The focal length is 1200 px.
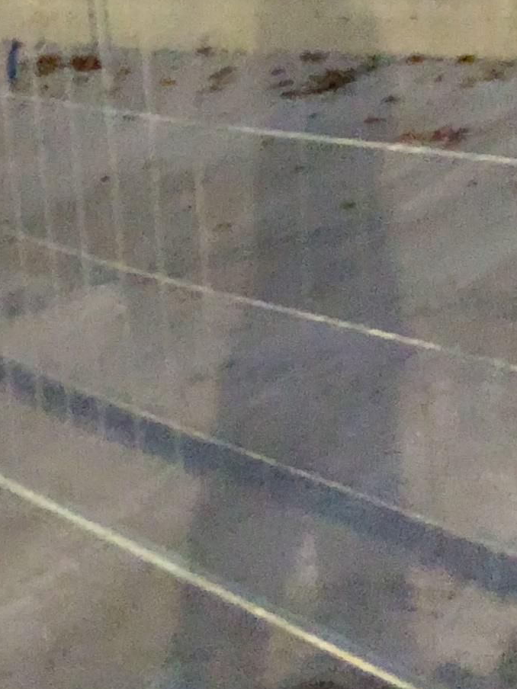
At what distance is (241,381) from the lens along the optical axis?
3.48 metres

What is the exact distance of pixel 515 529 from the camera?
9.02 ft

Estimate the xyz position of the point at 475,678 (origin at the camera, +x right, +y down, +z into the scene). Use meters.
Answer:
(0.38, 0.58, 2.21)

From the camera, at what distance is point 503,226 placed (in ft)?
15.3

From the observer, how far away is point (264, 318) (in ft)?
12.9

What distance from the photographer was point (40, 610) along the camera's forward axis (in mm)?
2497

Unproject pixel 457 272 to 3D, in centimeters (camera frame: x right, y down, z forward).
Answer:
(68, -25, 423)

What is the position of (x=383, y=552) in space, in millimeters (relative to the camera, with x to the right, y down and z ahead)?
(266, 444, 2670)

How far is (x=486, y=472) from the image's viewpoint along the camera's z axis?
2.98 m

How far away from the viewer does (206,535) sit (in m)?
2.71

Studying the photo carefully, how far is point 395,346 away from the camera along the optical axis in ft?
12.1

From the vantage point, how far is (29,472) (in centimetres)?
302
